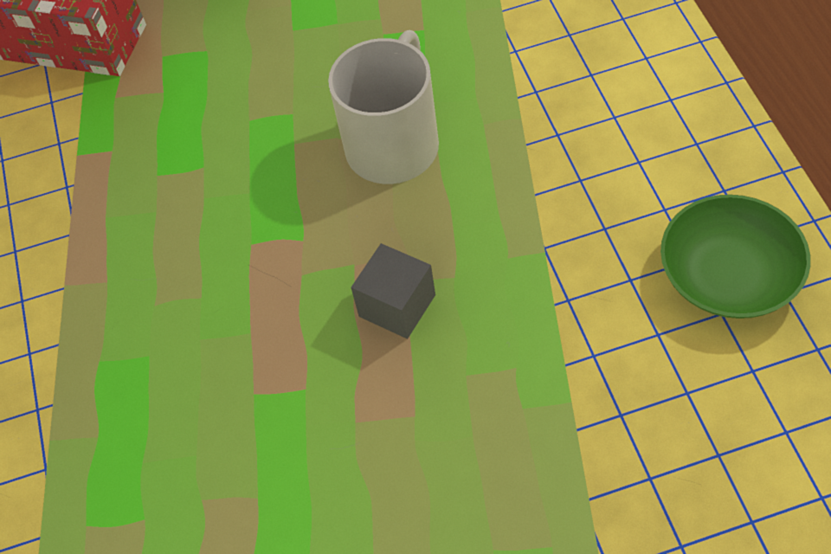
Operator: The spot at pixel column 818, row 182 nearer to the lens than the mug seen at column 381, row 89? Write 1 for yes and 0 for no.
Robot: 0
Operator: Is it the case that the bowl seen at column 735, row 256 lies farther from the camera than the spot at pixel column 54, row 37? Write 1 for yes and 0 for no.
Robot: 0
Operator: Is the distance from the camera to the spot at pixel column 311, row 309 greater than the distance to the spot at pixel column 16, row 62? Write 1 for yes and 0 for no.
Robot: 0
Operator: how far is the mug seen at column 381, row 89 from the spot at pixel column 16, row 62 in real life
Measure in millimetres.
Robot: 368
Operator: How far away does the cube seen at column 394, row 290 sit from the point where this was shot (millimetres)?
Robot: 844
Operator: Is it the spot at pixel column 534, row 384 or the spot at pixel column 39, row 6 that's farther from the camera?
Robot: spot at pixel column 39, row 6
